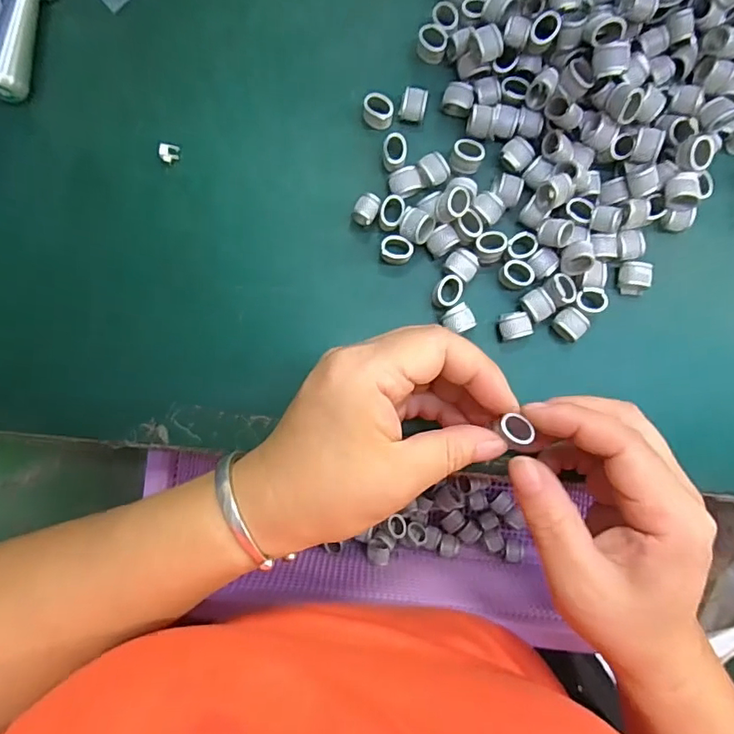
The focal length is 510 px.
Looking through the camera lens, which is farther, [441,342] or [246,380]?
[246,380]

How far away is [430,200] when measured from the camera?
0.27 m

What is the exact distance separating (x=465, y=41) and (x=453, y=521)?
300 mm

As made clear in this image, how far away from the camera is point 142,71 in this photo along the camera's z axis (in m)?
0.28

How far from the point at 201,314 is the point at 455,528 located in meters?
0.23

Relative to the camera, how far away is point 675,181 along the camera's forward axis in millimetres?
265

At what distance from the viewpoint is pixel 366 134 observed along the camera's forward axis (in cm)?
28.3

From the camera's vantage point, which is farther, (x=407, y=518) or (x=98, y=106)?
(x=407, y=518)

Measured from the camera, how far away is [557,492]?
0.21 meters

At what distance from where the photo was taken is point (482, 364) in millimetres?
204

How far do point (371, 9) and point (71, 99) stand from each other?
0.17 m

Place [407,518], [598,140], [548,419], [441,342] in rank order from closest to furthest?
[441,342] < [548,419] < [598,140] < [407,518]

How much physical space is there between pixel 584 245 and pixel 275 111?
18.1 cm

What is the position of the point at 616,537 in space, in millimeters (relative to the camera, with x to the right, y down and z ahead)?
(103, 70, 212)

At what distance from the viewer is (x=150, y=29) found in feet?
0.93

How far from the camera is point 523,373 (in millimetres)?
281

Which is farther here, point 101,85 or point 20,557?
point 101,85

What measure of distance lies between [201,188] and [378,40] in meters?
0.13

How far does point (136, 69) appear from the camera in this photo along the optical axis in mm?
281

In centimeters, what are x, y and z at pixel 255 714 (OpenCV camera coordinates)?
(-3.6, 11.2, 16.6)

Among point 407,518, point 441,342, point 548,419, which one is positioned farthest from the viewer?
point 407,518

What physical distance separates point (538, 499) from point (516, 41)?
22.5 cm

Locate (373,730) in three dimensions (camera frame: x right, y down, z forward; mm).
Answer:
(2, 122, 173)
